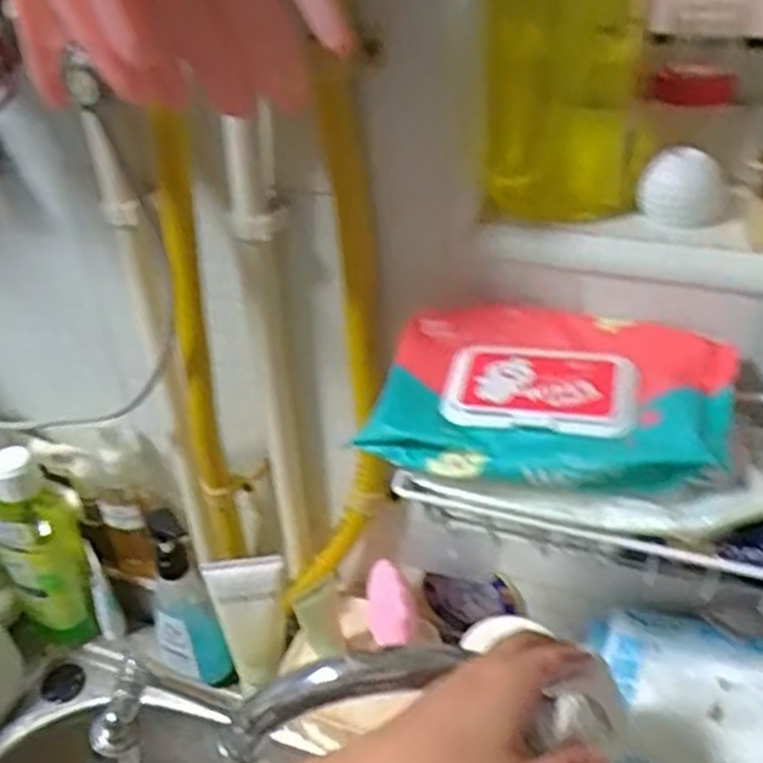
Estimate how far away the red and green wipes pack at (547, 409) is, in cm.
44.6
